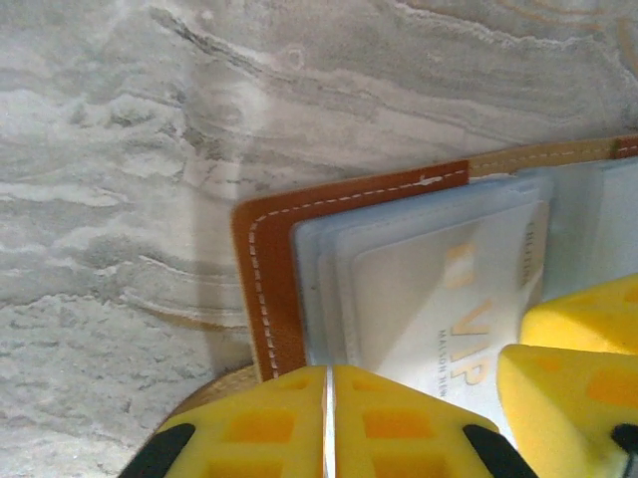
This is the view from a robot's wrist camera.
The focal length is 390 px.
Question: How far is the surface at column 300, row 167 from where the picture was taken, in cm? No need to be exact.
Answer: roughly 8 cm

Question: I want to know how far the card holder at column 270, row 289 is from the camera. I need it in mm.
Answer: roughly 84 mm

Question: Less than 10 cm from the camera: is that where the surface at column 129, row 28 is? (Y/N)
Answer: Y

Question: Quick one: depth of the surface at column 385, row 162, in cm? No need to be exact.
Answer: roughly 9 cm

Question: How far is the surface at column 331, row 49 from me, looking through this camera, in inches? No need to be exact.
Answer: roughly 3 in

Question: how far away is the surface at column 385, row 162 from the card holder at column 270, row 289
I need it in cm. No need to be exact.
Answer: roughly 4 cm

